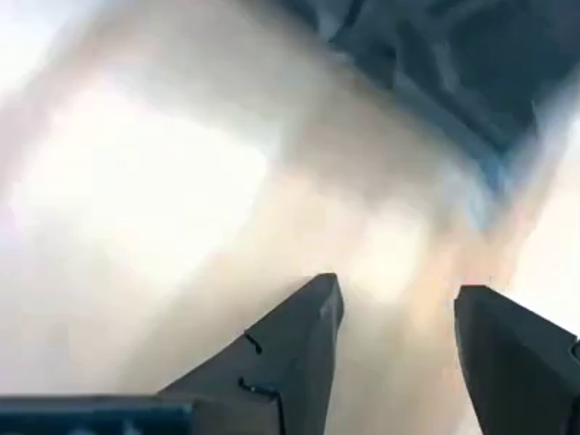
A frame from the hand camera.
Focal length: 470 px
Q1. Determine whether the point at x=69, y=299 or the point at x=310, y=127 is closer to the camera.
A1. point at x=69, y=299

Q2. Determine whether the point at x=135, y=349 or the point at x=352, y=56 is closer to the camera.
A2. point at x=135, y=349

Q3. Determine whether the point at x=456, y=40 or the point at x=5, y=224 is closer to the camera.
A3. point at x=5, y=224

